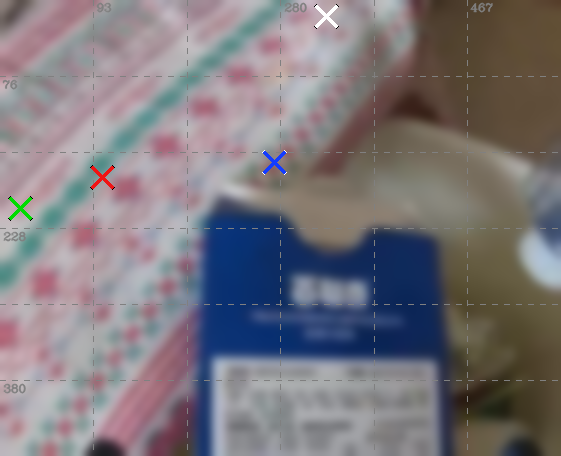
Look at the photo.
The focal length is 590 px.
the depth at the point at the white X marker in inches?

10.2

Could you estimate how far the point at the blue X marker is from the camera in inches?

8.4

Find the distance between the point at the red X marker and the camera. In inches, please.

9.0

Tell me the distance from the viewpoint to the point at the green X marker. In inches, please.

9.0

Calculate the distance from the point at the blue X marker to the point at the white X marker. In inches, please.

4.2

